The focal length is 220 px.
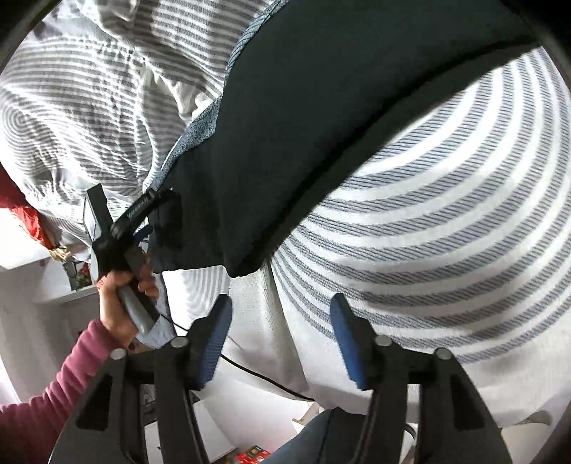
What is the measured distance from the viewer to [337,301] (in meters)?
0.107

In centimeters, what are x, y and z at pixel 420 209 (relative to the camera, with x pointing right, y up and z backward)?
(7.3, 1.8, -9.7)

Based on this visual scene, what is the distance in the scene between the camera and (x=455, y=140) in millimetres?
78

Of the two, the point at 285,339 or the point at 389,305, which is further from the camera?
the point at 285,339

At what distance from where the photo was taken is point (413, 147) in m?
0.097

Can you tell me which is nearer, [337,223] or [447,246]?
[447,246]

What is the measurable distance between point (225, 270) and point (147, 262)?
4.07 inches

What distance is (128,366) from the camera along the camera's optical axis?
0.203 ft

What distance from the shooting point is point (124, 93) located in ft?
0.732

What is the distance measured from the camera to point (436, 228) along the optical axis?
0.300 feet

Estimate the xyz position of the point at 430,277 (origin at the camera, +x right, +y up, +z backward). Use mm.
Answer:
(78, -18, -95)

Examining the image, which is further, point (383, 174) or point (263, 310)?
point (263, 310)

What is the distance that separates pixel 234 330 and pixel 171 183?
23.5 centimetres

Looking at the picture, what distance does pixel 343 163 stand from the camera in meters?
0.124

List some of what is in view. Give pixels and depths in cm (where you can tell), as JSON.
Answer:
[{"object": "striped bedding", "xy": [446, 221], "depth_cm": 8.7}, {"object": "black pants", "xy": [321, 118]}]

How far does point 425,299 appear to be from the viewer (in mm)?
98

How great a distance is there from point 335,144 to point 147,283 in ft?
0.770

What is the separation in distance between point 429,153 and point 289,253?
0.432 ft
